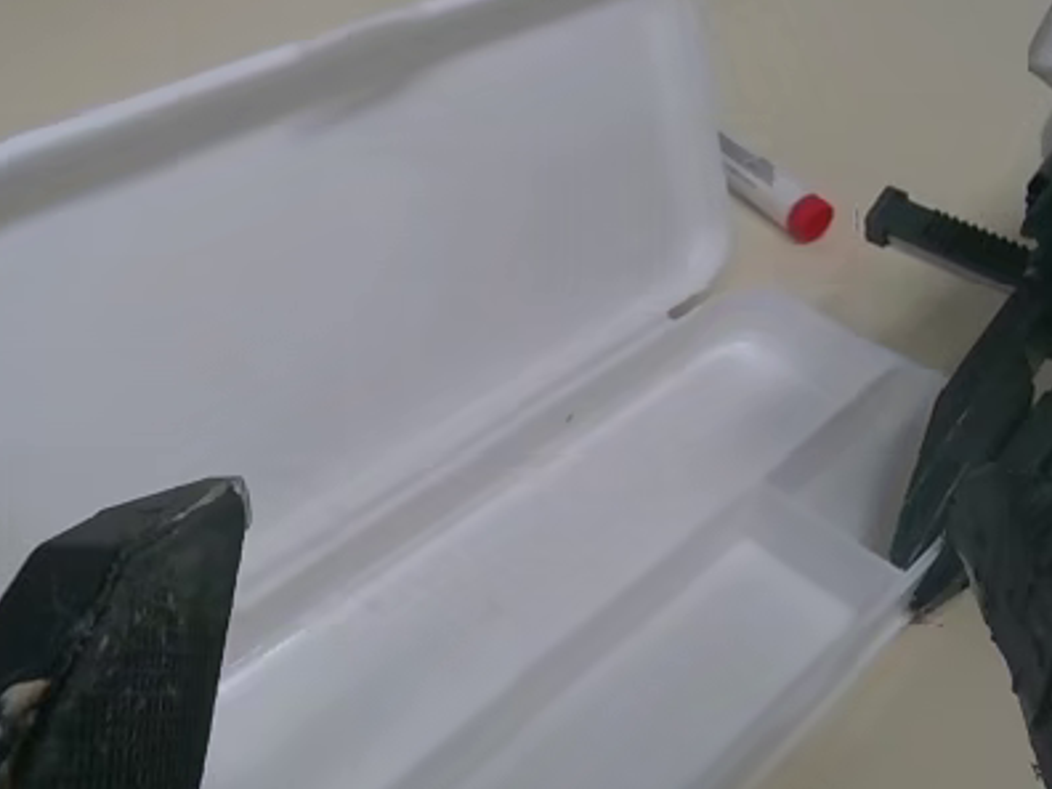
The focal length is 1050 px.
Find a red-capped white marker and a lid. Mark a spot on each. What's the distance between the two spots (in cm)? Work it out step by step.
Red-capped white marker: pixel (798, 211), depth ~ 32.3 cm
Lid: pixel (261, 197), depth ~ 21.2 cm
Gap across the image ~ 13.9 cm
Depth gap = 32.3 - 21.2 = 11.1 cm
Straight-line distance = sqrt(gap across the image**2 + depth gap**2) = sqrt(13.9**2 + 11.1**2) = 17.8 cm
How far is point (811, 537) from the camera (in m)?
0.236
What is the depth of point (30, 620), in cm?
6.9
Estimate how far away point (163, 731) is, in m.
0.078
